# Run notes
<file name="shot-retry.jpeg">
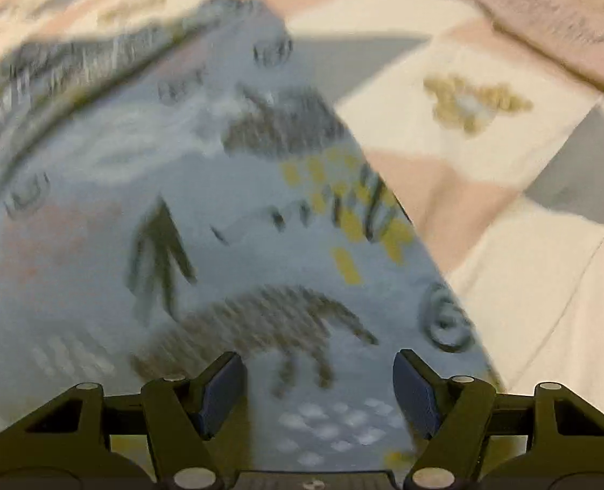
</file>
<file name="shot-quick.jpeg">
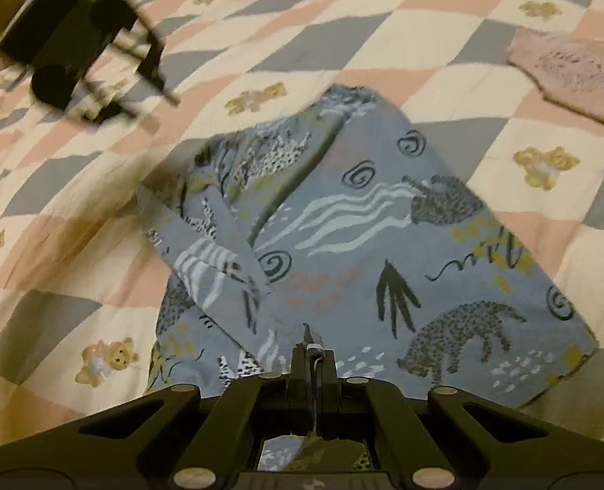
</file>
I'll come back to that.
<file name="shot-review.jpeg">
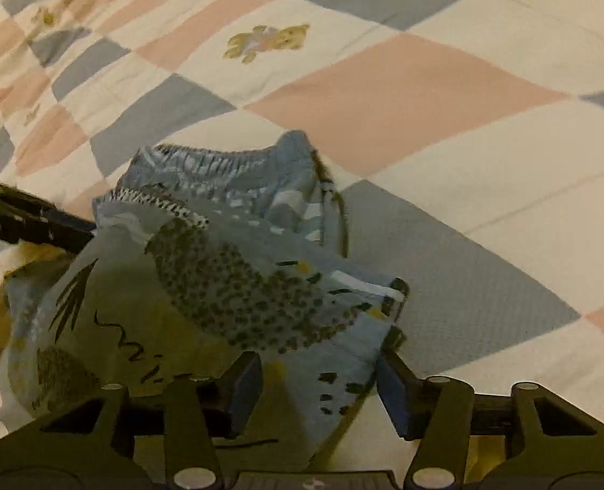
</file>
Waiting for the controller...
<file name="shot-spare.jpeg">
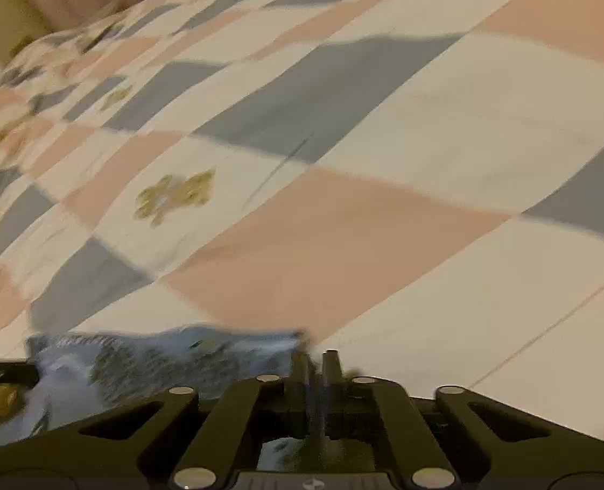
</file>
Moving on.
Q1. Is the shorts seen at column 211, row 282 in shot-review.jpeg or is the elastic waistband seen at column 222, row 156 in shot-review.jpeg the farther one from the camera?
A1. elastic waistband

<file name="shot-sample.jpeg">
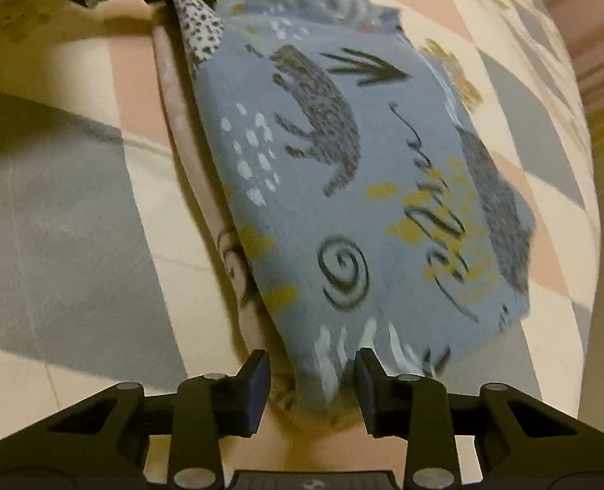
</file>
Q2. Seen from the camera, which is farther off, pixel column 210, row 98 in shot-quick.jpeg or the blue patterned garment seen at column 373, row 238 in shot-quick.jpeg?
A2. pixel column 210, row 98 in shot-quick.jpeg

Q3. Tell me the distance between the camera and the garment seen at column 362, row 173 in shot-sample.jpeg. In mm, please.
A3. 206

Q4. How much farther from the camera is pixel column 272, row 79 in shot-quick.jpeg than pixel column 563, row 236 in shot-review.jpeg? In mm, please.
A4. 364

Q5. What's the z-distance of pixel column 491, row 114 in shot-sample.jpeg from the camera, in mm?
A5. 370

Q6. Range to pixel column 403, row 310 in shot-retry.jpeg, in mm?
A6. 171

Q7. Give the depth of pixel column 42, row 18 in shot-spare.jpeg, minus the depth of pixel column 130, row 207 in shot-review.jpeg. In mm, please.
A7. 1249

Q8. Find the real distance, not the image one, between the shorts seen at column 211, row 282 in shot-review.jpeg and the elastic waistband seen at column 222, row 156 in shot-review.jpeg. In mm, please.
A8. 82

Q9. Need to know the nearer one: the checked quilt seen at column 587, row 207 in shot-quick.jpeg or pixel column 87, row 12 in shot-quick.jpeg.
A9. pixel column 87, row 12 in shot-quick.jpeg

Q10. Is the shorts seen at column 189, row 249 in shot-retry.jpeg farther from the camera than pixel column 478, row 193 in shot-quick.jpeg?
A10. no

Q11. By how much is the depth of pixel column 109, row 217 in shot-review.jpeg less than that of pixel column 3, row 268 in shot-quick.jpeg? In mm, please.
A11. 229

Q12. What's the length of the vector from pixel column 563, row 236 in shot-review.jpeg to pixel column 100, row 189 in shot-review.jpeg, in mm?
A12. 347

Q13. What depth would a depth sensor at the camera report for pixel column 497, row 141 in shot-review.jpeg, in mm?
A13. 196

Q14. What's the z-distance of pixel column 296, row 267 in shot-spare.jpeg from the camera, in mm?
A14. 226

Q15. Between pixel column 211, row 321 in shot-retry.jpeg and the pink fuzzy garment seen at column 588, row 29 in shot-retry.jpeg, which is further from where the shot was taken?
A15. pink fuzzy garment seen at column 588, row 29 in shot-retry.jpeg

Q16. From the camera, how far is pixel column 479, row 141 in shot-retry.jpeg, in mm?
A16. 235

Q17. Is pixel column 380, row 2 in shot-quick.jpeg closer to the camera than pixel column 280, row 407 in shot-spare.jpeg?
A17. no

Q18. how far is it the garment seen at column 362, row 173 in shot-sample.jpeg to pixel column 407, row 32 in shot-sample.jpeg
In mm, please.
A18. 231

